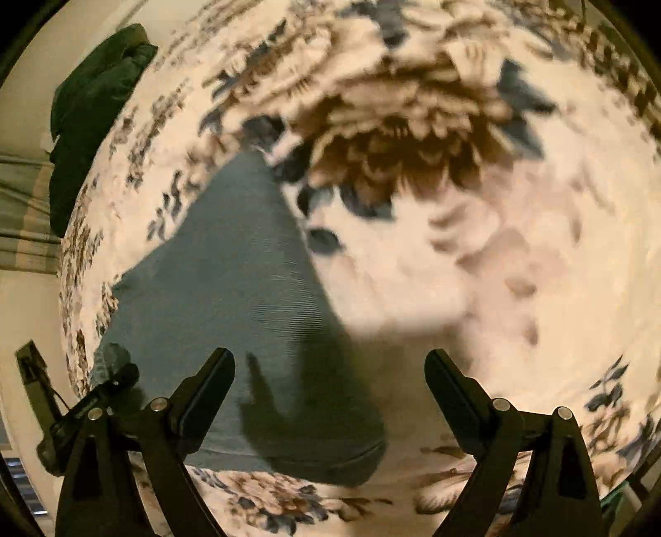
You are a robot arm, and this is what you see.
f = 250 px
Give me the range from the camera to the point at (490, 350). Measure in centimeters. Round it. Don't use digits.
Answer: twelve centimetres
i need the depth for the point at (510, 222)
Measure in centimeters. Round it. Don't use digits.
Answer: twelve centimetres
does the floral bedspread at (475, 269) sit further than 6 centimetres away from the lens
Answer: yes
